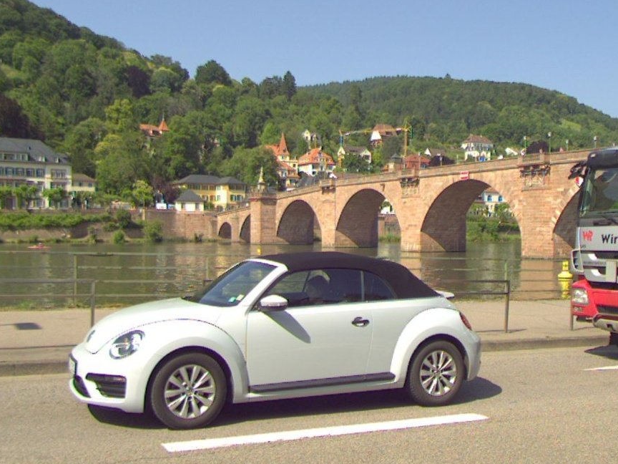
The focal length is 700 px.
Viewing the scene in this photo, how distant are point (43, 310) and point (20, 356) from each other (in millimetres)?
4462

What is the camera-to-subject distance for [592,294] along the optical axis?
402 inches

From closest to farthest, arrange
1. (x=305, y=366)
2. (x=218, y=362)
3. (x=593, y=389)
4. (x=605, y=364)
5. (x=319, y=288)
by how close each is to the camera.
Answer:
(x=218, y=362), (x=305, y=366), (x=319, y=288), (x=593, y=389), (x=605, y=364)

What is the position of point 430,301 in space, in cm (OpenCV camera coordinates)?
(126, 69, 721)

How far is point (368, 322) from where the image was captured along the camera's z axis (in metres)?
6.73

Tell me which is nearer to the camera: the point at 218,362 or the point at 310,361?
the point at 218,362

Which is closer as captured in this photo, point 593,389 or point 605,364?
point 593,389

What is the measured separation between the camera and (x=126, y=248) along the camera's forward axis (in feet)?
46.4

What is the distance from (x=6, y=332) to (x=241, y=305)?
5.43m

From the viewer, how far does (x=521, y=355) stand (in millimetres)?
10112

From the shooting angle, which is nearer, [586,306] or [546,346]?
[586,306]

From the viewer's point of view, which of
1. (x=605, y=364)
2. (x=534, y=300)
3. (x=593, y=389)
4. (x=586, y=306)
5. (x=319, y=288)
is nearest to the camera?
(x=319, y=288)

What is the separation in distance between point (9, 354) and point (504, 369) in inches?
241

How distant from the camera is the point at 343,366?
6.61m

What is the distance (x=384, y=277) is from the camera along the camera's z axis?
7.09m

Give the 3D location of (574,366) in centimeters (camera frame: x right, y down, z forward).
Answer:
(351, 170, 919)

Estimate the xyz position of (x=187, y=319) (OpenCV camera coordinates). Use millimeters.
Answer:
(-1041, 724, 6044)

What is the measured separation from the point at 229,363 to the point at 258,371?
0.31m

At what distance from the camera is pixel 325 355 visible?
6546 millimetres

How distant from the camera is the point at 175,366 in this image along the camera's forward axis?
5.92 metres

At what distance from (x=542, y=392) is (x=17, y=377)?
5.83 meters

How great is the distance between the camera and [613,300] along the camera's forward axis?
985 centimetres

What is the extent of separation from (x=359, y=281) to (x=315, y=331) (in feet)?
6.15
